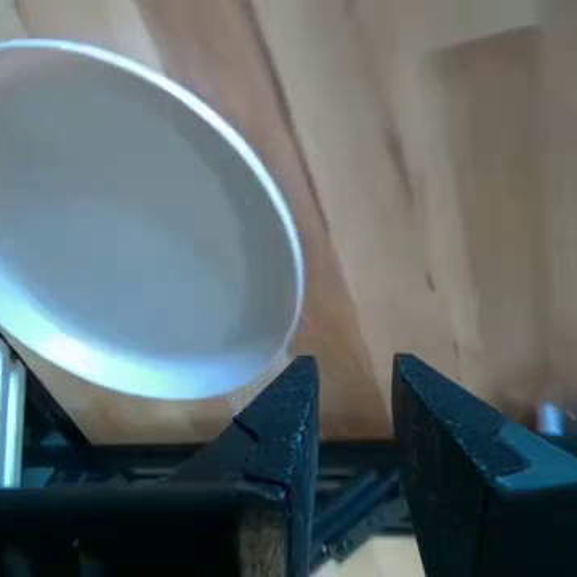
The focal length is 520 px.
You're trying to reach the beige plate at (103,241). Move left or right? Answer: Left.
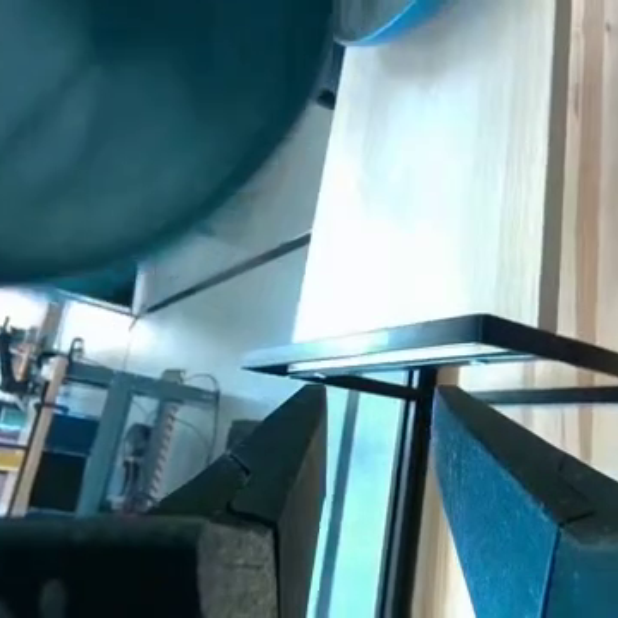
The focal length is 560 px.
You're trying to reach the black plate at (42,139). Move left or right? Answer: Left.
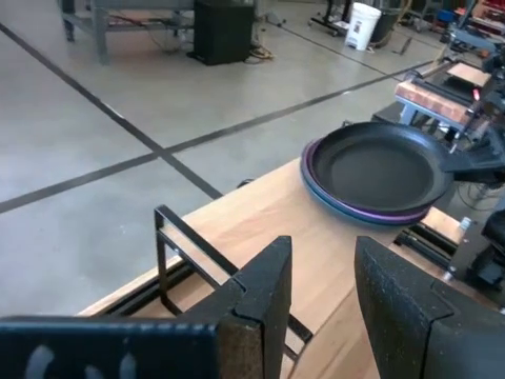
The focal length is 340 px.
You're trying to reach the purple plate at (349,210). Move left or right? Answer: Right.
